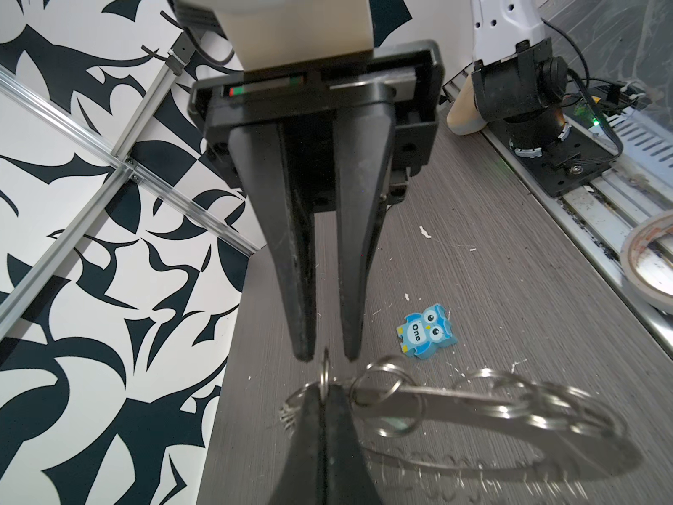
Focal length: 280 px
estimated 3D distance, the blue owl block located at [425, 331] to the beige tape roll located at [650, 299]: 0.206 meters
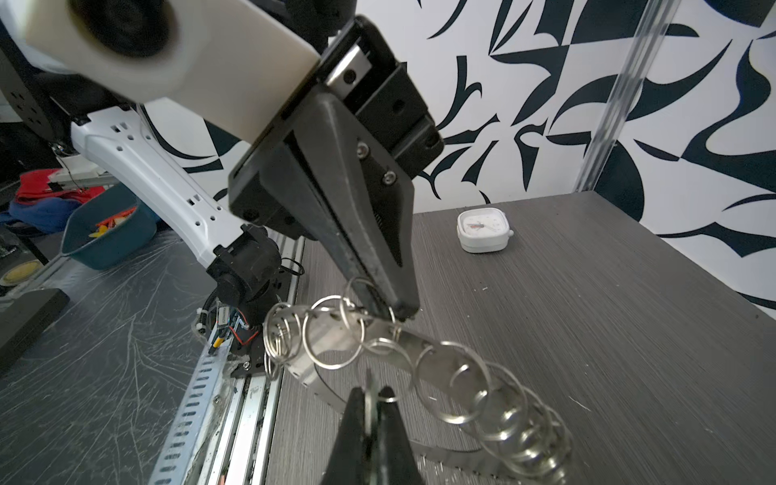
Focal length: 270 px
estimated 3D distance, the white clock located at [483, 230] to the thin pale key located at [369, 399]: 0.499 meters
